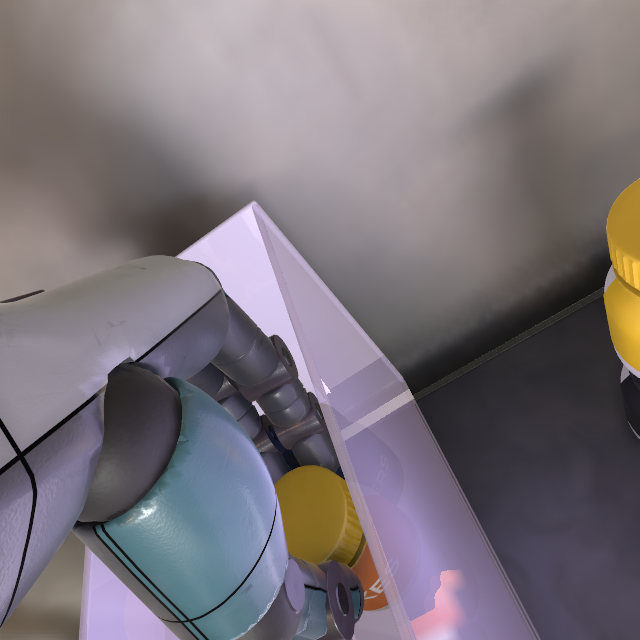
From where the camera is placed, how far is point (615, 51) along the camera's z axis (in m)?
0.24

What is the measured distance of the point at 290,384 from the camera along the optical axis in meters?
0.20

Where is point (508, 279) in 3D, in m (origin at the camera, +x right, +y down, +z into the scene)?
(0.124, -0.027, 0.325)

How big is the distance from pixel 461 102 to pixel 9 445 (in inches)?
9.11

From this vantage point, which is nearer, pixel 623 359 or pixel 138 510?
pixel 138 510

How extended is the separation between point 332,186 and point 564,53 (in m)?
0.12

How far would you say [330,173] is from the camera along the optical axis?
0.24 m

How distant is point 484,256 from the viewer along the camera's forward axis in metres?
0.31

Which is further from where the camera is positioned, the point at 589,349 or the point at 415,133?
the point at 589,349

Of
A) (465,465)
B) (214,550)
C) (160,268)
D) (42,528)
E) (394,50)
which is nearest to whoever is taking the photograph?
(42,528)

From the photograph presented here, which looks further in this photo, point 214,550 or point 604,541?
point 604,541

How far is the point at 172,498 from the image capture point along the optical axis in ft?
0.30

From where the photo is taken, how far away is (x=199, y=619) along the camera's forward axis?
0.338ft

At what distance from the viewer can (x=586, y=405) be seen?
0.26 metres

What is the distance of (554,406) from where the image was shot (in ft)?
0.89

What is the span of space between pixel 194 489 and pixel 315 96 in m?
0.18

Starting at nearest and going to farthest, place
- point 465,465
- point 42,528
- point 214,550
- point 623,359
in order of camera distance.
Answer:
point 42,528
point 214,550
point 623,359
point 465,465

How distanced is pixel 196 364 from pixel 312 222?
5.53 inches

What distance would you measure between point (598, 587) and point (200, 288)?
0.22m

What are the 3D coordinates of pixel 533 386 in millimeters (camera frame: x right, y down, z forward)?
(122, 38, 283)

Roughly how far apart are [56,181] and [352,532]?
190 mm

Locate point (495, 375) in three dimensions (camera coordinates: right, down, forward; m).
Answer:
(0.106, 0.034, 0.299)

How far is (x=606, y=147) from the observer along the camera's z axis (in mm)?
273
